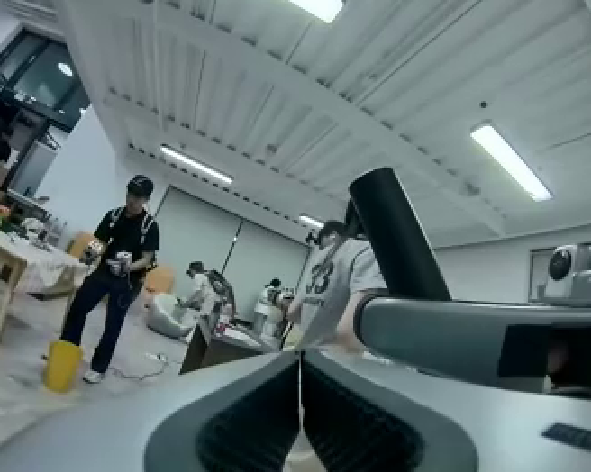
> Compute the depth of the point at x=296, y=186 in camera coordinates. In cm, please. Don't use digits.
four hundred nine centimetres
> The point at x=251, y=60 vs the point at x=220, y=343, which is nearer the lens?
the point at x=220, y=343
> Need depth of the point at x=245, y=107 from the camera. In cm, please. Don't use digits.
two hundred seventy-eight centimetres
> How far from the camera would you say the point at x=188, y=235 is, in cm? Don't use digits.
five hundred thirteen centimetres
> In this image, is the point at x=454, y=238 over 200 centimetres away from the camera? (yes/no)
yes
